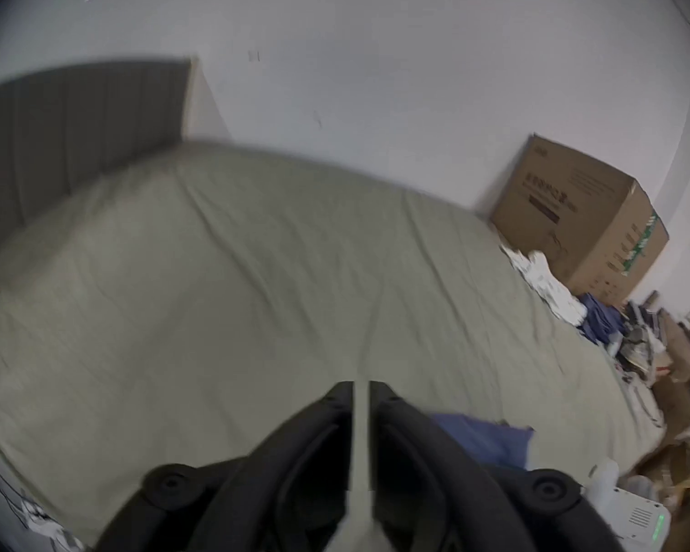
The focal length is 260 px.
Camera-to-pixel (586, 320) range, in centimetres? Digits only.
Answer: 56
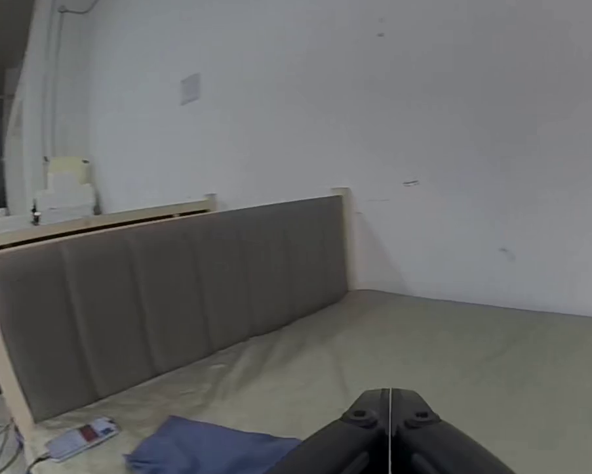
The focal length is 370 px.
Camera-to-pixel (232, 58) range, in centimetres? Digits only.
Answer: 178
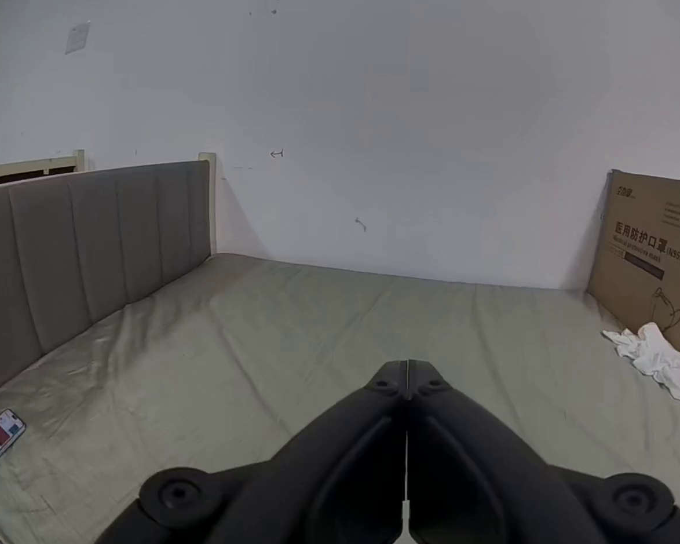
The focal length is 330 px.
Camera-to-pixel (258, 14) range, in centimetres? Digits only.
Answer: 97
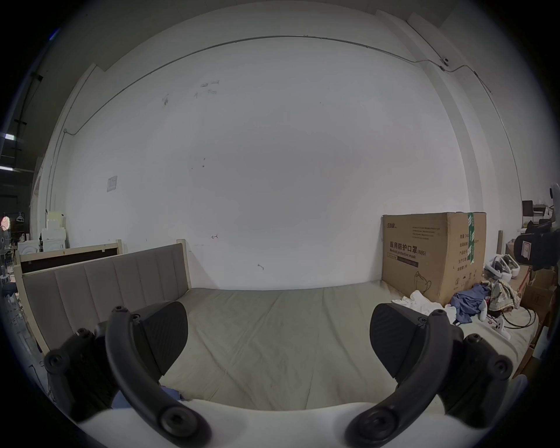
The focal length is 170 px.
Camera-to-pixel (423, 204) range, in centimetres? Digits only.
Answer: 110
